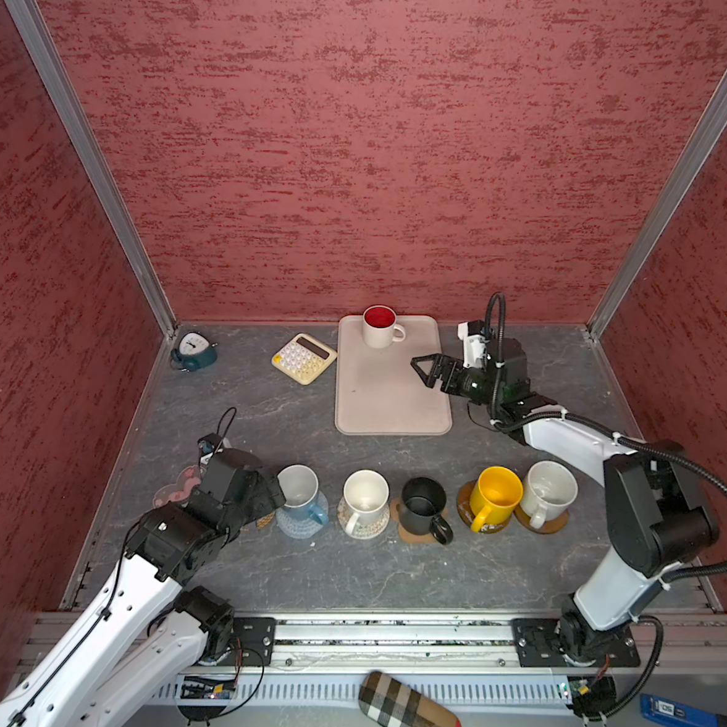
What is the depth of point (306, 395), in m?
1.094
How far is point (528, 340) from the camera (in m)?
1.212
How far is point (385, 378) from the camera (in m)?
1.125
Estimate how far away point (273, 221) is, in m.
1.018
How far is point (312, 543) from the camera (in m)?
0.870
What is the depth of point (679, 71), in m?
0.789
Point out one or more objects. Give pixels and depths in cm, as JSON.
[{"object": "yellow mug", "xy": [495, 494], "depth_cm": 89.9}, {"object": "black mug", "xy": [422, 499], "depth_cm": 90.2}, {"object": "brown round coaster", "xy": [551, 526], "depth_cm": 88.2}, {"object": "multicolour woven coaster", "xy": [364, 530], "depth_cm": 87.6}, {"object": "dark brown glossy coaster", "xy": [463, 501], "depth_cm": 91.8}, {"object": "paw shaped cork coaster", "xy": [407, 538], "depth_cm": 87.3}]
